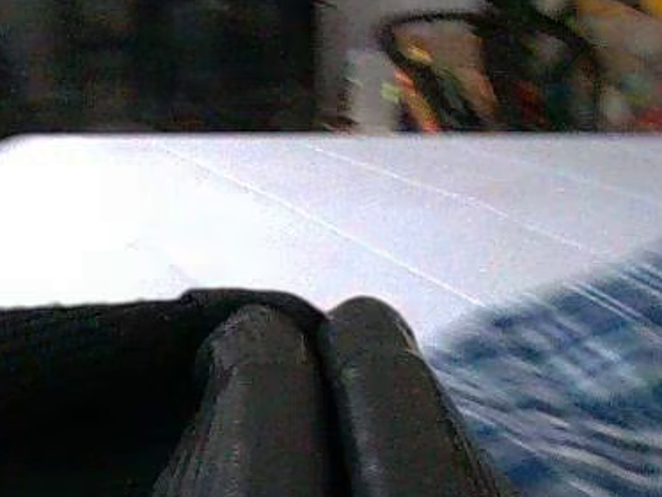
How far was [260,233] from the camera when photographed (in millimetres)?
495

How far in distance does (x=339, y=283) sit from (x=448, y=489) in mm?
359

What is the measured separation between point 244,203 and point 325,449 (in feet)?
1.637

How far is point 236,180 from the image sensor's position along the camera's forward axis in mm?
618

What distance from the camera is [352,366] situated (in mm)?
82

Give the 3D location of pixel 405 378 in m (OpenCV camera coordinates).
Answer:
(0.008, 0.014, 0.076)

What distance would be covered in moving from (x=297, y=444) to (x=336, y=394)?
0.055 ft

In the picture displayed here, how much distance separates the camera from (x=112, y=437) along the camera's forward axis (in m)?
0.094

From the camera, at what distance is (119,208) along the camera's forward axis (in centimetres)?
54.5

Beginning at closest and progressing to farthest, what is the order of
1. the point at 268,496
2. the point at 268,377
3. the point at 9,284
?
the point at 268,496
the point at 268,377
the point at 9,284

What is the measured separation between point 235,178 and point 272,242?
0.525 feet

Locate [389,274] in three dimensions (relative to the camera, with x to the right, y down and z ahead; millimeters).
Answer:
(33, 16, 432)

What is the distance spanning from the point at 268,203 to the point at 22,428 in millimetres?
473

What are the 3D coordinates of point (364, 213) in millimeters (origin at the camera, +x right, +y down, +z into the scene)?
(23, -25, 536)

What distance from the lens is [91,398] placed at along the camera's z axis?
9.3 cm

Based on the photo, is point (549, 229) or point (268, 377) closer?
point (268, 377)

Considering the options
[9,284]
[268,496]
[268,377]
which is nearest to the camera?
[268,496]

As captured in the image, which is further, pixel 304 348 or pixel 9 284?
pixel 9 284

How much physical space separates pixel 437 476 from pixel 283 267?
1.253 feet

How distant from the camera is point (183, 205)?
0.554 meters

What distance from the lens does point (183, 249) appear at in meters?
0.466

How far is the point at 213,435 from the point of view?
70mm

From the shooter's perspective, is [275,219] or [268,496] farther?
[275,219]
